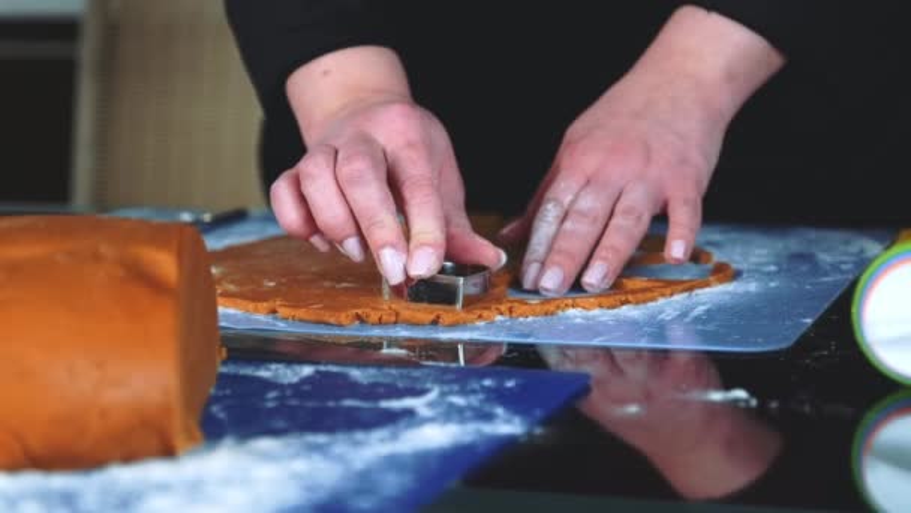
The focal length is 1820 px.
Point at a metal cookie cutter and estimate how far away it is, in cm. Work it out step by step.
Position in the image: (444, 287)
Opposite edges: (382, 294), (489, 281)
Apparent size = sqrt((489 - 382)^2 + (294 - 281)^2) = 108 px
Actual size: about 6.0 cm
Depth = focal length * actual size / apparent size = 1820 * 6.0 / 108 = 101.1 cm
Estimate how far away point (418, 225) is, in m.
1.01
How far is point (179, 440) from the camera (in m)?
0.76
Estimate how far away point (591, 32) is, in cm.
140.7
